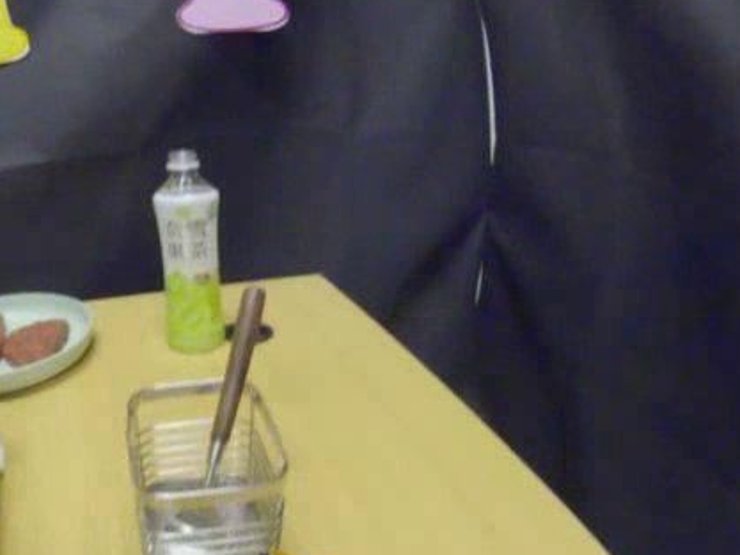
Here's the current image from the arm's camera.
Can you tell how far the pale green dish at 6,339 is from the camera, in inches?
19.2 in
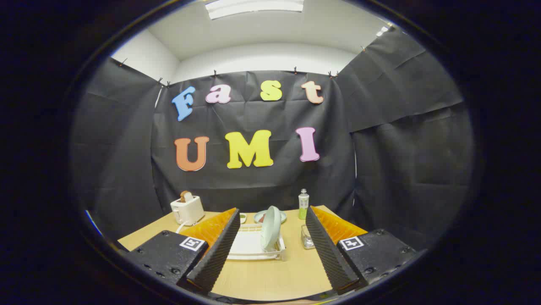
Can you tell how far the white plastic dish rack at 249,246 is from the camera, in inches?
16.3 in
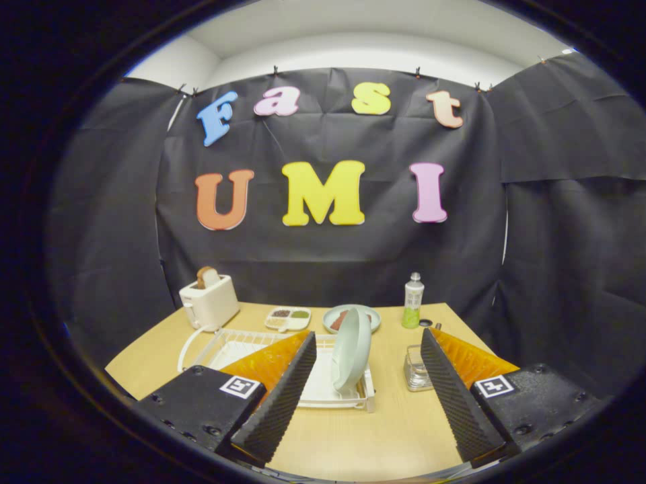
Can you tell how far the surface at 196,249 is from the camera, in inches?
36.8 in
